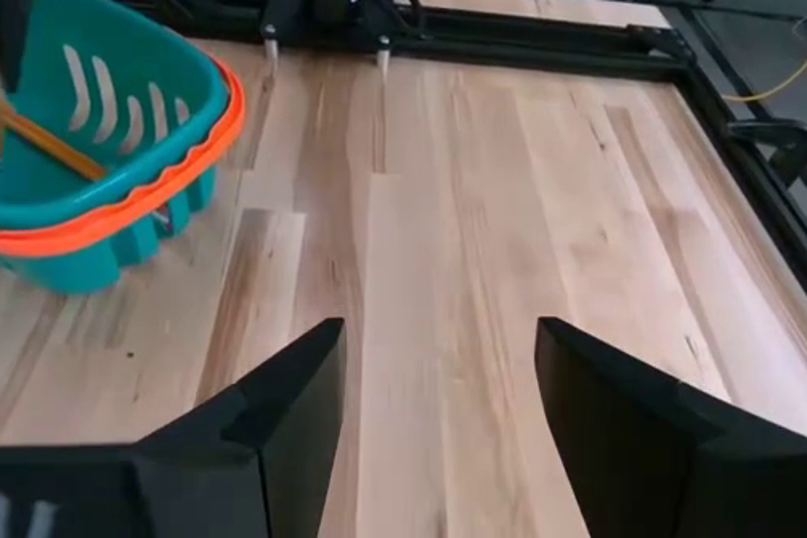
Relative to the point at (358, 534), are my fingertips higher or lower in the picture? In the picture, the fingertips appear higher than the point at (358, 534).
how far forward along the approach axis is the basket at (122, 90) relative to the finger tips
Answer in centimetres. The basket at (122, 90): 28.1 centimetres.
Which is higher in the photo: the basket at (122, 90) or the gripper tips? In the photo, the basket at (122, 90) appears higher than the gripper tips.
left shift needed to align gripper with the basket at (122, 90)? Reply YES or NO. YES
